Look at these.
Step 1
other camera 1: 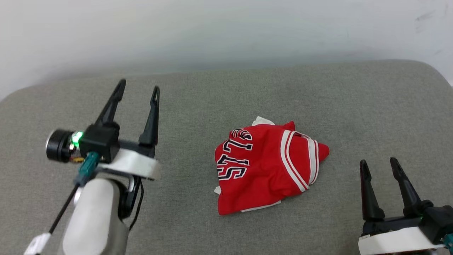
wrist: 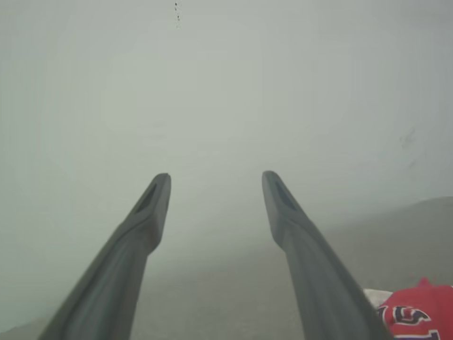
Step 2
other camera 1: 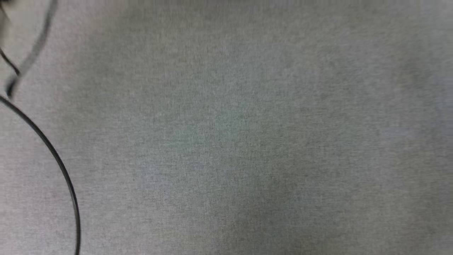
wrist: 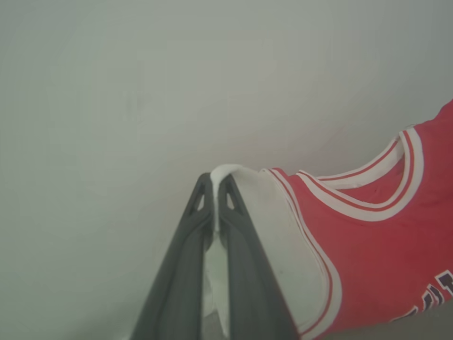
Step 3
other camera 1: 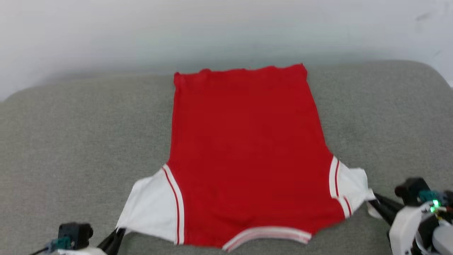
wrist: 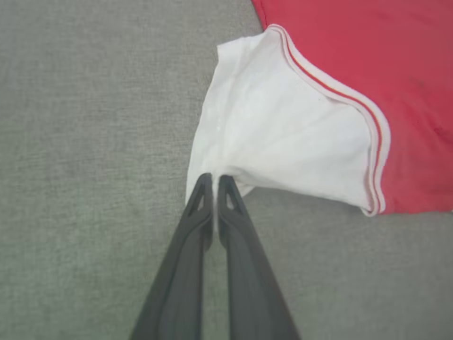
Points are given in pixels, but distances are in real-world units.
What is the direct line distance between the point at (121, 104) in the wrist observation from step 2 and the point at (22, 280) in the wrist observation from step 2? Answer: About 32.7 centimetres.
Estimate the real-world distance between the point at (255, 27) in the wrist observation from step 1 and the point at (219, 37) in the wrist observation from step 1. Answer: About 9.4 centimetres.
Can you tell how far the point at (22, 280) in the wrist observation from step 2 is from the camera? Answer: About 34.7 centimetres.
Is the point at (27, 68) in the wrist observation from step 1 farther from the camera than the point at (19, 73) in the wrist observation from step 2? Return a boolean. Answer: True
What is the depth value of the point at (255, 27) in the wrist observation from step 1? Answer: About 52.8 centimetres.
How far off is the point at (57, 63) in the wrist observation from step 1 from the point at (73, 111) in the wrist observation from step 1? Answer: About 10.1 centimetres.
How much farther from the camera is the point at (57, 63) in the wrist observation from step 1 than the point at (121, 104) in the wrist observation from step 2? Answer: 18.4 centimetres.
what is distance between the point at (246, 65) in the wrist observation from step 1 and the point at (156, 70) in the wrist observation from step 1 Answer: About 20.7 centimetres.
